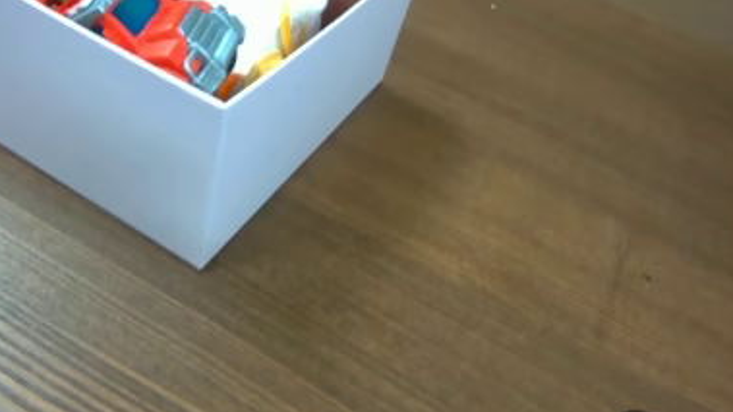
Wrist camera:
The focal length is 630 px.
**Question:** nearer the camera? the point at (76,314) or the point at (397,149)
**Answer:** The point at (76,314).

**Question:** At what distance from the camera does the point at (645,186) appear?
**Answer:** 40.0 centimeters.

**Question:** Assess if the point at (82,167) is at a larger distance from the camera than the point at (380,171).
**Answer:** No.

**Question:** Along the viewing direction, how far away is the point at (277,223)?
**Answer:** 29.7 centimeters.

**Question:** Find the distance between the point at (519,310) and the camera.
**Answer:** 30.3 centimeters.

